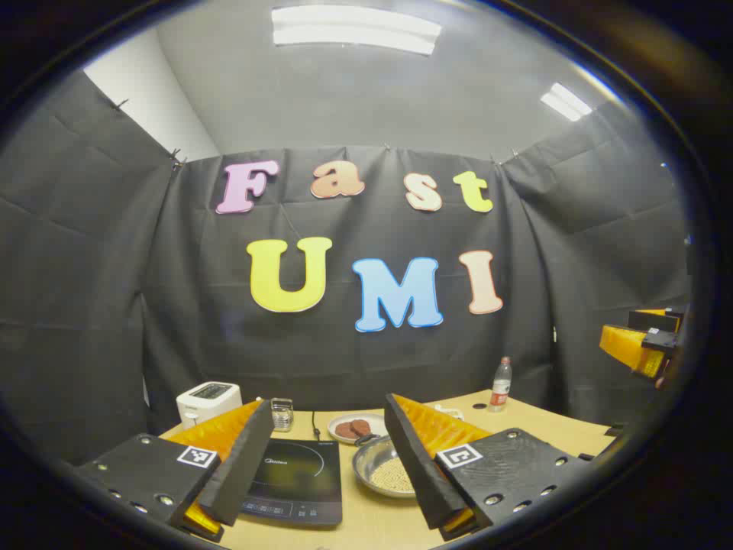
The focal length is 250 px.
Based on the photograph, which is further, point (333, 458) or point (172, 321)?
point (172, 321)

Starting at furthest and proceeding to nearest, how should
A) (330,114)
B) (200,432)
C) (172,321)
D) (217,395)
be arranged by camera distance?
(330,114) > (172,321) > (217,395) > (200,432)

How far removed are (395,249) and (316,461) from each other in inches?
36.40

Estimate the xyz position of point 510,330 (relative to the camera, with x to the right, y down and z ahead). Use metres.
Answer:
(0.692, 0.285, 0.986)

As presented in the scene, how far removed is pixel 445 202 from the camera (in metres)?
1.17

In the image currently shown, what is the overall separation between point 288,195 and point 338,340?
2.570ft

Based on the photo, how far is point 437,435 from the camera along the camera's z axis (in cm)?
9.2

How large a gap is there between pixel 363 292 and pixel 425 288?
273 mm

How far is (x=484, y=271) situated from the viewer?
1078 millimetres

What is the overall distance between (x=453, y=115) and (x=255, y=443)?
3.06 metres

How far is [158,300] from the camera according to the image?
777mm

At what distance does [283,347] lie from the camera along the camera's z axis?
34.62 inches

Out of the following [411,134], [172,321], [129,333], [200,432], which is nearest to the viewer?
[200,432]

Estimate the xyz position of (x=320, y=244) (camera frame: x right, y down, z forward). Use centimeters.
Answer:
(-19.1, -14.4, 100.1)

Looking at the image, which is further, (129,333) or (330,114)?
(330,114)

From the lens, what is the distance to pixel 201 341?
0.81 metres

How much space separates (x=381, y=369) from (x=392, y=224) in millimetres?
710

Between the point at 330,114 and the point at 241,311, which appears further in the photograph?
the point at 330,114

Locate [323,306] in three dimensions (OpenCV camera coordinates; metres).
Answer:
(-0.168, 0.142, 0.943)

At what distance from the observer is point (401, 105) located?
1986mm

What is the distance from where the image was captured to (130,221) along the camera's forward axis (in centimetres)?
67.7

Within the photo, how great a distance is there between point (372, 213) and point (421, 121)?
2.04 meters

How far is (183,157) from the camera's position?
1069mm
